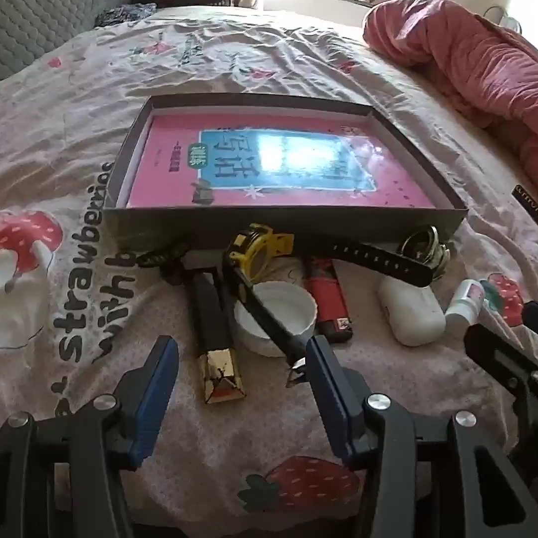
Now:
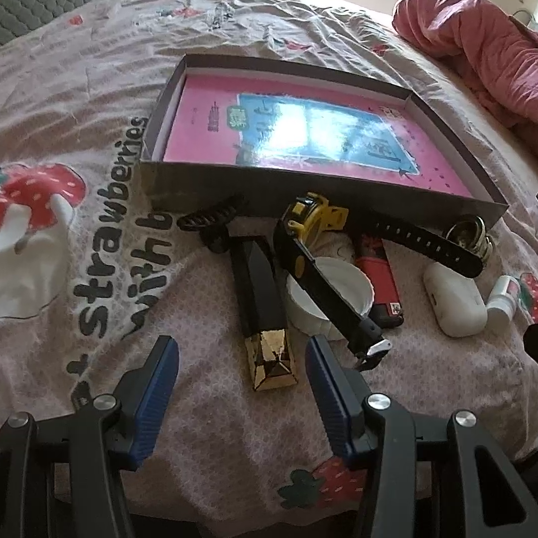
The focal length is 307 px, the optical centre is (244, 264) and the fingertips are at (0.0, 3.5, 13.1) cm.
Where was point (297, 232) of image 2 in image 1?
[238, 262]
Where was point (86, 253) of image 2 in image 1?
[63, 291]
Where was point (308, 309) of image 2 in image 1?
[251, 330]
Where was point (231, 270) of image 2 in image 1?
[186, 299]
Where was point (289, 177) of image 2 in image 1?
[239, 210]
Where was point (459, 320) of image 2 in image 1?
[413, 329]
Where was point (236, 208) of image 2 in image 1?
[189, 244]
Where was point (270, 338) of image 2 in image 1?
[216, 357]
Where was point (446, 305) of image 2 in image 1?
[399, 316]
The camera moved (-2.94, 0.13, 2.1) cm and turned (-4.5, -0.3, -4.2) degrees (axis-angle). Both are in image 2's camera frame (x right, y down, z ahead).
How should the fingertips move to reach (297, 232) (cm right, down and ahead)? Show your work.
Match in image 1: (238, 262)
Lens distortion: small
With the camera's turn undone = (238, 262) rotated by (4.5, 0.3, 4.2) degrees = (241, 237)
Disparity in x = 241 − 297 = -56 px
Pixels from centre = 241 − 244 = -3 px
Depth = (focal length × move right − pixels from centre × move ahead) ÷ disparity = (307 × (-2.94) − (-3) × 2.1) ÷ (-56) = (-902.58 − (-6.3)) ÷ (-56) = -896.28 ÷ (-56) = 16.0 cm
Right of the camera = (x − centre x) × depth ÷ focal length = (297 − 244) × 16.0 ÷ 307 = 2.8 cm
Down from the camera = (y − centre y) × depth ÷ focal length = (232 − 264) × 16.0 ÷ 307 = -1.7 cm
Offset = (right, down, depth) − fingertips = (2.8, -1.7, 16.0) − (0.0, 3.5, 13.1) = (2.8, -5.2, 2.9) cm
Would closing now pinch that exact spot? no
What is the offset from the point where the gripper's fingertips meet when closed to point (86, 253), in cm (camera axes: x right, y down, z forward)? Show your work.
Match in image 1: (63, 291)
Lens distortion: too large to triangulate
Estimated depth ≈ 15.4 cm
Right of the camera ≈ -8.7 cm
Down from the camera ≈ -0.6 cm
Offset = (right, down, depth) − fingertips = (-8.7, -0.6, 15.4) − (0.0, 3.5, 13.1) = (-8.7, -4.1, 2.3) cm
Would closing now pinch that exact spot? no
